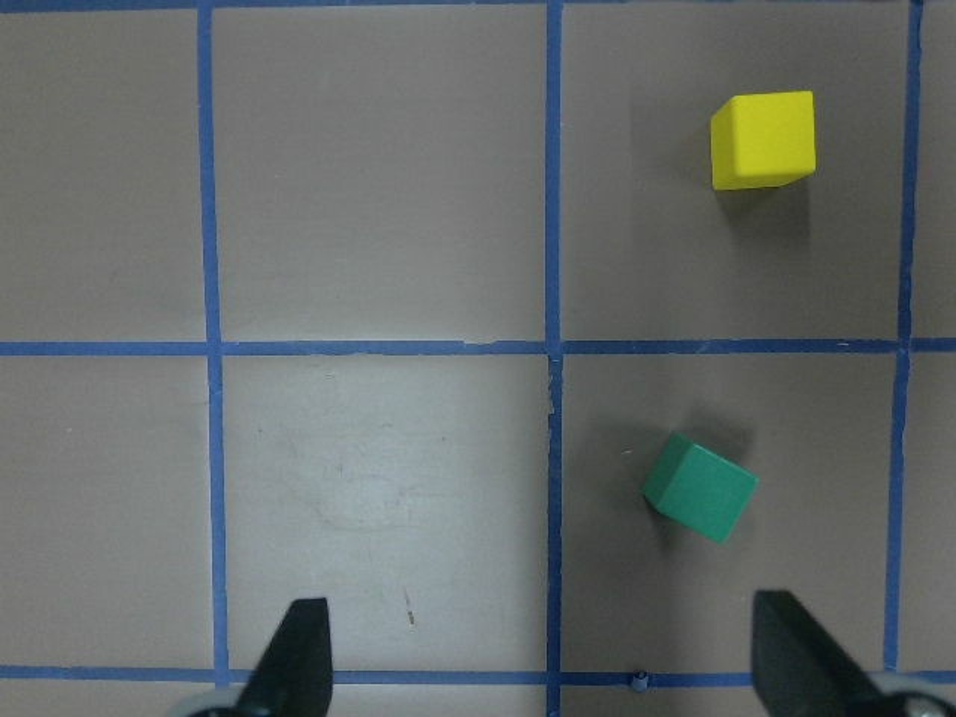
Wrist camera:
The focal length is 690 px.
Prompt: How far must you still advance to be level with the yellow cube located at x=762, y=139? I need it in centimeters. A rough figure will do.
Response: 28 centimeters.

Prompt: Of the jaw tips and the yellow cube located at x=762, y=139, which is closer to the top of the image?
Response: The yellow cube located at x=762, y=139.

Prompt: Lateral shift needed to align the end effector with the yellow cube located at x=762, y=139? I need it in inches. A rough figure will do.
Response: 6 inches right.

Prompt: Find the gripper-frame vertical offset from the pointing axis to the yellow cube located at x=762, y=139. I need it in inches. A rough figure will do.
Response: 6 inches up.

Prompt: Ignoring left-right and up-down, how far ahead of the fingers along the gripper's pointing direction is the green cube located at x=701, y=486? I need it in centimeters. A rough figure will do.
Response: 27 centimeters.

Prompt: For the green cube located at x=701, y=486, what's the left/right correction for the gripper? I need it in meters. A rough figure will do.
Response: 0.12 meters right.

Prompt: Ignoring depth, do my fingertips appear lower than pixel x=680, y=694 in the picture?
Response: No.

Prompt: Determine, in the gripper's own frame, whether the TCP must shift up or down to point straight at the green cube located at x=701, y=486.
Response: Down.

